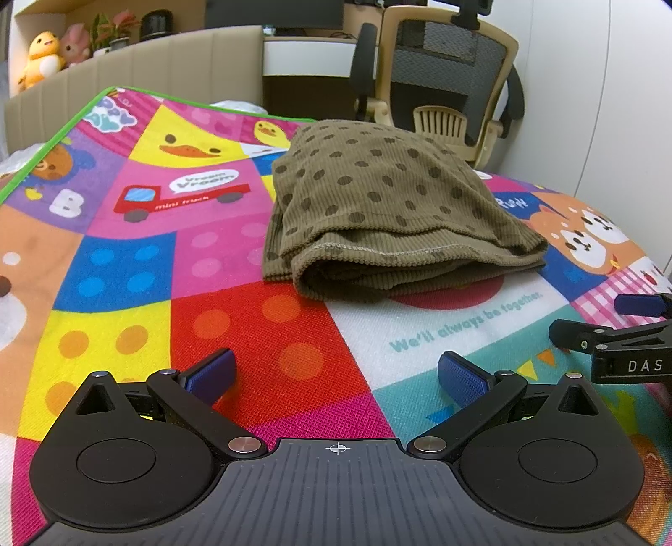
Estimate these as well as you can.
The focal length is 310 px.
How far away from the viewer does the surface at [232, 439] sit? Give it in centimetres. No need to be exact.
6 centimetres

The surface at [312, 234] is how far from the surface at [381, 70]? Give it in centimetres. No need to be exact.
90 centimetres

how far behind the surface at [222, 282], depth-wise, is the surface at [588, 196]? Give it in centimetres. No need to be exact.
46 centimetres

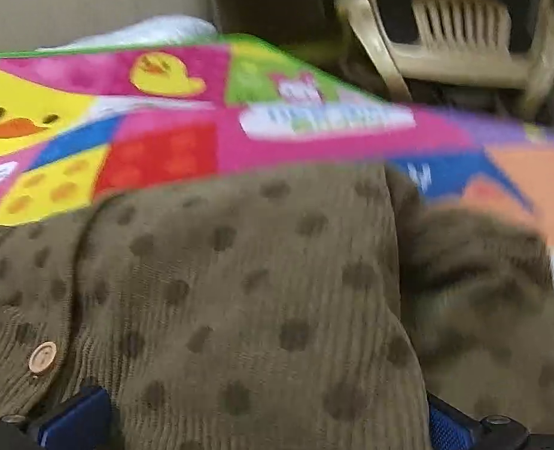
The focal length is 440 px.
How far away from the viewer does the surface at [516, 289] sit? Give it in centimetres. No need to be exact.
15 centimetres

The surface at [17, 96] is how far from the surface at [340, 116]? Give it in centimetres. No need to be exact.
49 centimetres

